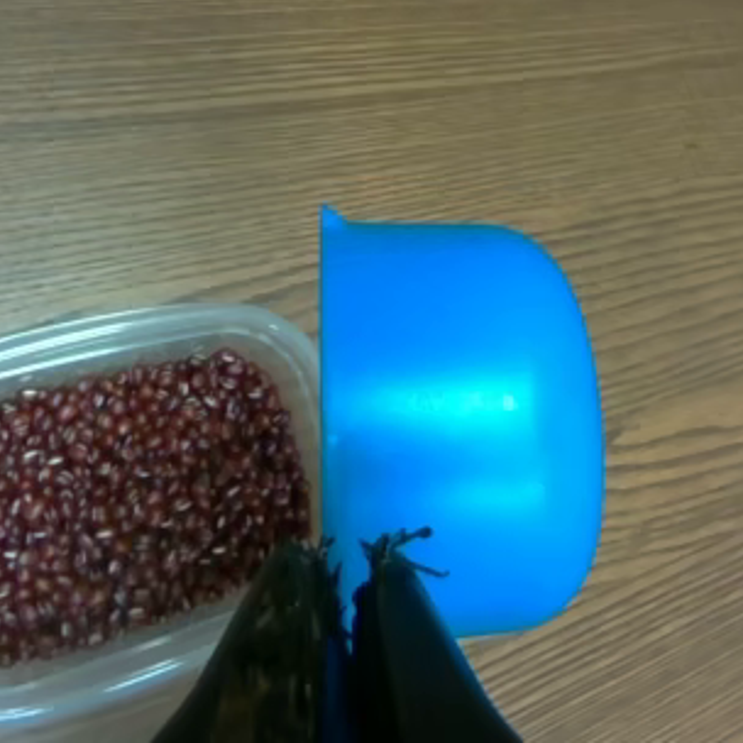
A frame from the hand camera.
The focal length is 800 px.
[request] The small blue scoop — depth? Answer in a sentence.
[reply] It's 11.9 cm away.
[request] Exceeds 8.6 cm in width: the small blue scoop? Reply YES or NO.
[reply] NO
[request] Looking at this picture, how long is the small blue scoop? Tell me briefly.
[reply] close to 6.9 cm
